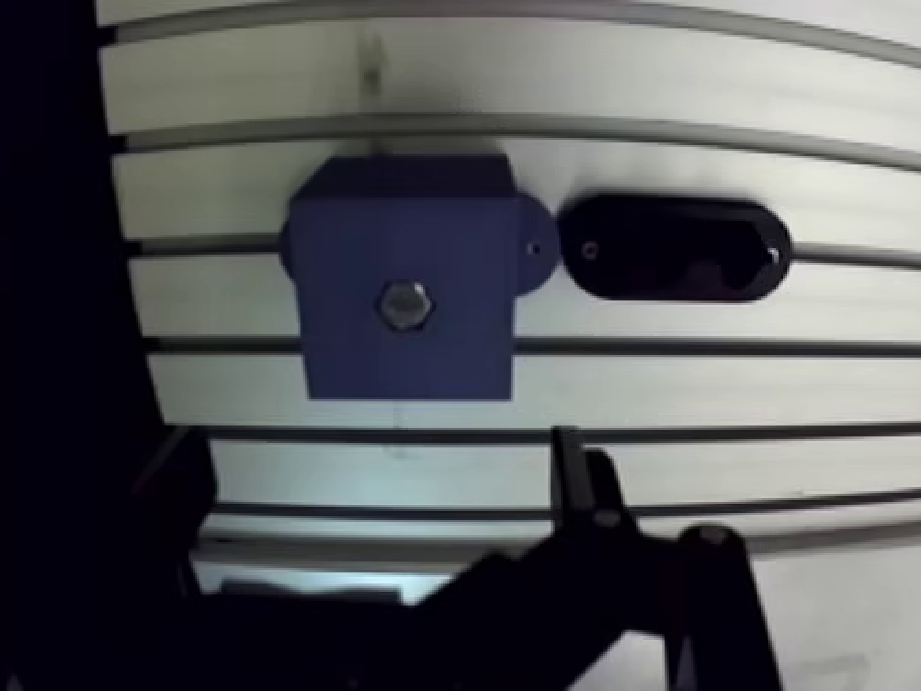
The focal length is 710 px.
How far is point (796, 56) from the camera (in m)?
0.262
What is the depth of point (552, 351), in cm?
32.8
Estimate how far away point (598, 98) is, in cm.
27.1
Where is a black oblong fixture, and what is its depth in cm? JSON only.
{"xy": [655, 249], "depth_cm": 28.0}
